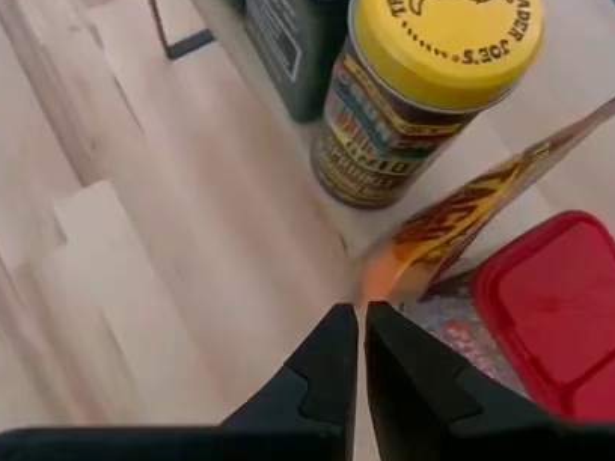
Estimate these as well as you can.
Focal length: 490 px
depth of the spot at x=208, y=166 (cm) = 37
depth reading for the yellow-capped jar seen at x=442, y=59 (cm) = 12
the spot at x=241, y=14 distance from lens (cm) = 24
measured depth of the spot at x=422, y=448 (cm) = 7
